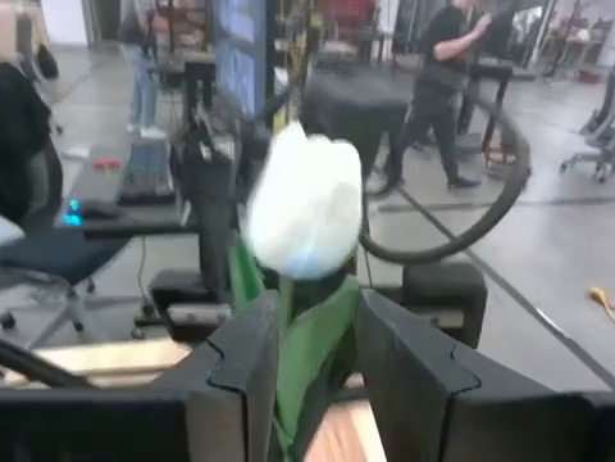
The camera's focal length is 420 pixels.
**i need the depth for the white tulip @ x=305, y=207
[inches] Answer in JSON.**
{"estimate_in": 5.2}

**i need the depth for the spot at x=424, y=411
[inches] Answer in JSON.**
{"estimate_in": 2.7}

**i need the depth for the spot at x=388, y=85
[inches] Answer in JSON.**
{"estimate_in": 10.5}

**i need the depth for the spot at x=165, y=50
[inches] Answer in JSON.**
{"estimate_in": 135.5}

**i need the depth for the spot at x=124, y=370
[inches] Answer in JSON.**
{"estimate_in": 26.0}

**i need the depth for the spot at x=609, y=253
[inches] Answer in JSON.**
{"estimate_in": 116.7}

